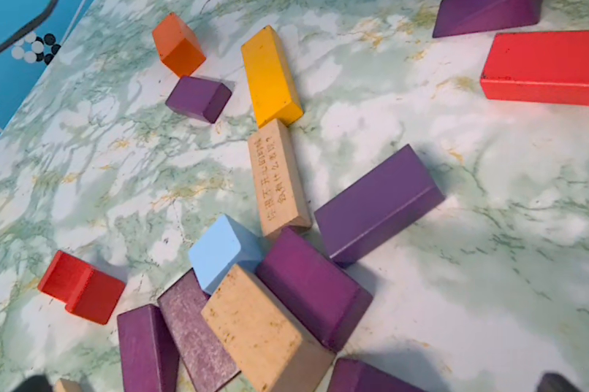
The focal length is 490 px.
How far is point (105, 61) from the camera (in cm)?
55.4
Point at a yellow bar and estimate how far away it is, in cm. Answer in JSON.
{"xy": [264, 64], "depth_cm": 34.9}
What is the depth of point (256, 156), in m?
0.302
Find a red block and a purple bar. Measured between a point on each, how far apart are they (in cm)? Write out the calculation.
Red block: at (542, 67), depth ≈ 22.3 cm
Purple bar: at (396, 195), depth ≈ 23.2 cm
Difference in the image plane ≈ 8.4 cm
Depth difference = 23.2 - 22.3 = 0.9 cm
Total distance = sqrt(difference in the image plane^2 + depth difference^2) = sqrt(8.4^2 + 0.9^2) = 8.4 cm
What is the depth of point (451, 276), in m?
0.211
